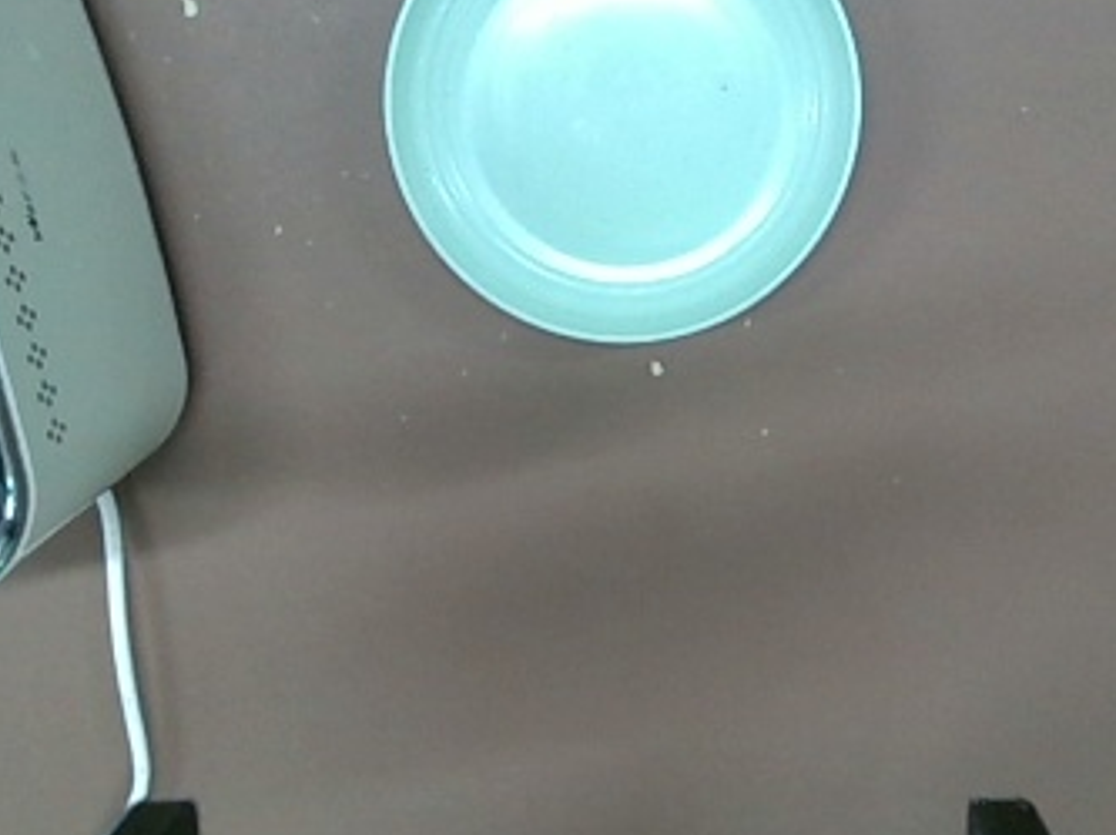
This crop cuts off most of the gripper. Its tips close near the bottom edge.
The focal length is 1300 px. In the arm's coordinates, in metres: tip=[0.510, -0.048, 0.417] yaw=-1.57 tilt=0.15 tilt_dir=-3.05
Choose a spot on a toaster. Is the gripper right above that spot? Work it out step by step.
Toaster: pixel (25, 189)
Where the gripper would land: (632, 251)
Error right in the picture ≈ -0.207 m
Error up in the picture ≈ 0.047 m
Picture right, in the arm's axes = (cos(yaw), sin(yaw)) = (cos(-1.57), sin(-1.57)) = (0.001, -1.000)
Picture up, in the arm's axes = (-sin(yaw), cos(yaw)) = (1.000, 0.001)
Move = error right × picture right + error up × picture up = -0.207 × (0.001, -1.000) + 0.047 × (1.000, 0.001) = (0.047, 0.207) m
New position = tip + move = (0.510, -0.048) + (0.047, 0.207) = (0.557, 0.159) m
Length of the move = √(0.047² + 0.207²) = 0.212 m
Lined up (within 0.02 m)? 0.212 ≥ 0.02, so no
